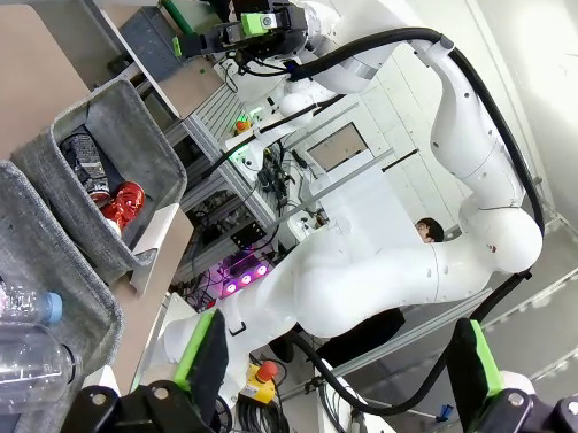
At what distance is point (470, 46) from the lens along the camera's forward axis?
79.16 inches

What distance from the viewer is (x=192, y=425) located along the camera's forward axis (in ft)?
0.29

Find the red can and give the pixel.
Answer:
(123, 202)

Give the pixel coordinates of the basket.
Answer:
(139, 132)

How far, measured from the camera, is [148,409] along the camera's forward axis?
9.5cm

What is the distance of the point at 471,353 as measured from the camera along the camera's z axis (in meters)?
0.12

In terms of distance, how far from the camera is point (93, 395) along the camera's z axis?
96 millimetres

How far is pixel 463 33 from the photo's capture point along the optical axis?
2.00m

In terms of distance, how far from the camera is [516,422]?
0.265 ft

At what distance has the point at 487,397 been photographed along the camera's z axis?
0.10 meters
